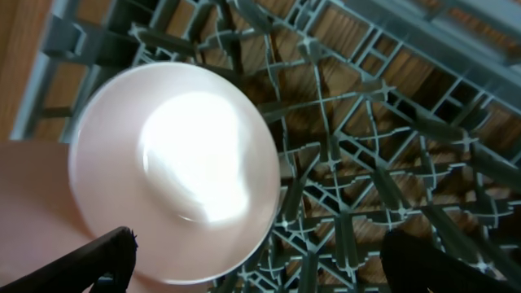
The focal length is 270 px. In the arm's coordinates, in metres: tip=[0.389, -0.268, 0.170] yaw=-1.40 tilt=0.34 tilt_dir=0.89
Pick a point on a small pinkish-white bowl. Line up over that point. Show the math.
Small pinkish-white bowl: pixel (176, 166)
Going straight down, the gripper lands at: (297, 153)
Gap right in the image ≈ -0.080 m
Gap up in the image ≈ 0.002 m
Image right, in the arm's axes = (cos(yaw), sin(yaw)) = (cos(-1.40), sin(-1.40)) = (0.170, -0.985)
Image up, in the arm's axes = (-sin(yaw), cos(yaw)) = (0.985, 0.170)
Move = gap right * image right + gap up * image up = -0.080 * (0.170, -0.985) + 0.002 * (0.985, 0.170) = (-0.012, 0.079) m
Target = tip + move = (0.389, -0.268) + (-0.012, 0.079) = (0.377, -0.189) m
Length of the move = sqrt((-0.012)^2 + 0.079^2) = 0.080 m
Lined up before the move (within 0.02 m)? 0.080 >= 0.02, so no
